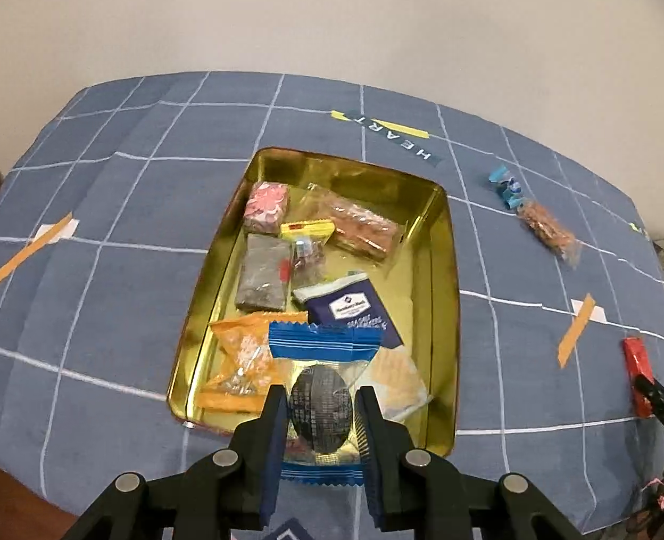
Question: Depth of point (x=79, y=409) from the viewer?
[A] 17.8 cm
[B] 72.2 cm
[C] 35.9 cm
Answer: [A] 17.8 cm

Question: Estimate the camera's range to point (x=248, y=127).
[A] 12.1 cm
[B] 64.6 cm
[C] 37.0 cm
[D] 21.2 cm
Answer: [C] 37.0 cm

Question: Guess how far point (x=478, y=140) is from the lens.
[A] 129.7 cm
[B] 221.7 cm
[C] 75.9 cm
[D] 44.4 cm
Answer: [D] 44.4 cm

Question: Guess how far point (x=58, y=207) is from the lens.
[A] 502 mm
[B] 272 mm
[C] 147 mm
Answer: [B] 272 mm

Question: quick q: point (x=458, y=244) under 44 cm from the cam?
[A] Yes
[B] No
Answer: [A] Yes

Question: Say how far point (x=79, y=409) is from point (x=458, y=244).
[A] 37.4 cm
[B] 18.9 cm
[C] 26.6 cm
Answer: [A] 37.4 cm

